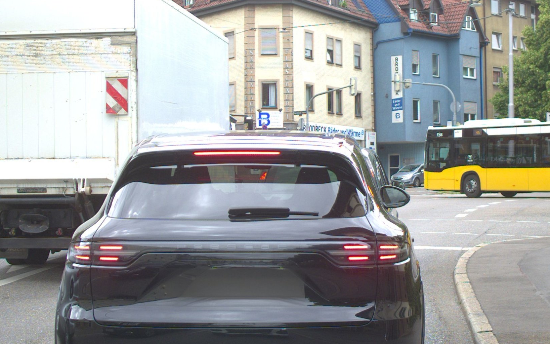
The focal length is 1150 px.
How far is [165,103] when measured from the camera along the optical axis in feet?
45.6

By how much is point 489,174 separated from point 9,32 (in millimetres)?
34723

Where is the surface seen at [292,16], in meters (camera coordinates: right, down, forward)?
(1.05, -9.26, 69.17)

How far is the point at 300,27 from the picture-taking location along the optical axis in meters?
69.2

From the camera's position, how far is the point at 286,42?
69.2m

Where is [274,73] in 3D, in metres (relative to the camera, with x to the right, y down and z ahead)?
(-0.04, -5.88, 69.03)

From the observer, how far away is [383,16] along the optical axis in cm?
7893

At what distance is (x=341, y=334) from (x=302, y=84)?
6403 cm

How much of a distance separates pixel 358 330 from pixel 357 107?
230ft

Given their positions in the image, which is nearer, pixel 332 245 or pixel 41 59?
pixel 332 245

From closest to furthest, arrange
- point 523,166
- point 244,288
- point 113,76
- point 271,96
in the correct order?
point 244,288
point 113,76
point 523,166
point 271,96

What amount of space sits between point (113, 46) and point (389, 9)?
67.1 meters

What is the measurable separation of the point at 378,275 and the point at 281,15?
64.3 metres

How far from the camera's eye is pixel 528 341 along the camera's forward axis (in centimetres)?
881

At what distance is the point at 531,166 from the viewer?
1718 inches

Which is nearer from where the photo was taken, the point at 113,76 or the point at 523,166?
the point at 113,76

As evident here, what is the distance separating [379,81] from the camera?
78.2 m

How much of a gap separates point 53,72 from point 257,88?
55930 mm

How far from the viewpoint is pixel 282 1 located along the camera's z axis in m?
68.7

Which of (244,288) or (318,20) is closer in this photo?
(244,288)

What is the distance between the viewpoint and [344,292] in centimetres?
564

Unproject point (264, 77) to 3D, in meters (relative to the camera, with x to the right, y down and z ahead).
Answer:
(-0.64, -5.59, 68.96)

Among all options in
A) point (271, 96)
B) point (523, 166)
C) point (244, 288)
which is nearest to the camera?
point (244, 288)
